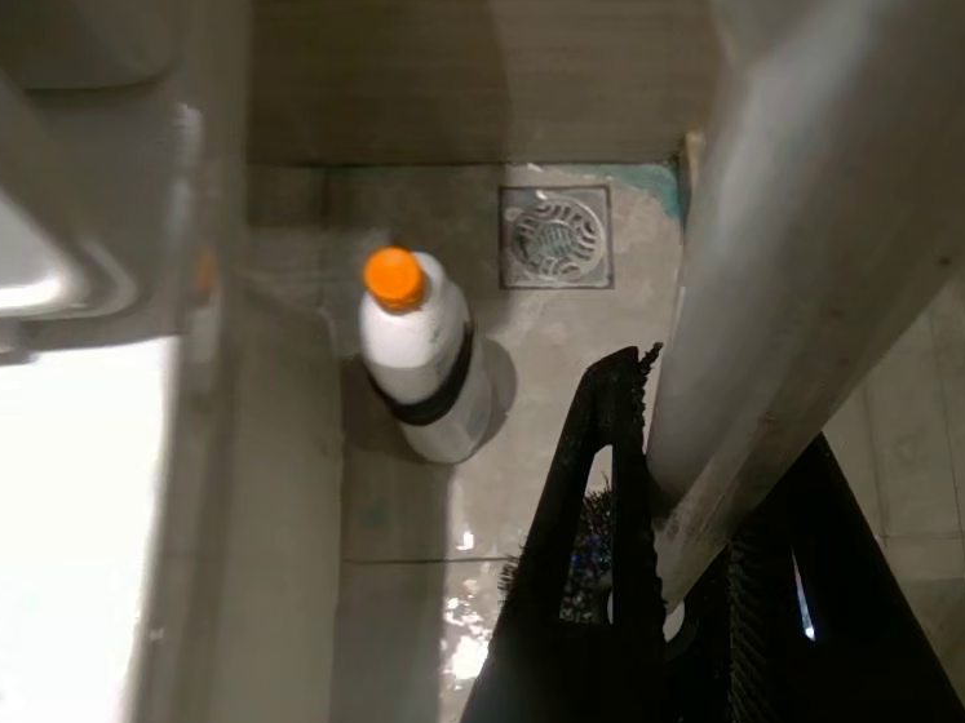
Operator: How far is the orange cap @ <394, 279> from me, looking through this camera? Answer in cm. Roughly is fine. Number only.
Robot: 46
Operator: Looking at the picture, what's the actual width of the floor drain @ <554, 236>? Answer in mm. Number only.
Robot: 101
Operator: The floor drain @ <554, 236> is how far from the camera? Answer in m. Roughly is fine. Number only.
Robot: 0.77
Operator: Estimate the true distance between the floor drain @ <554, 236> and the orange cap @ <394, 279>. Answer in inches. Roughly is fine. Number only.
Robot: 13
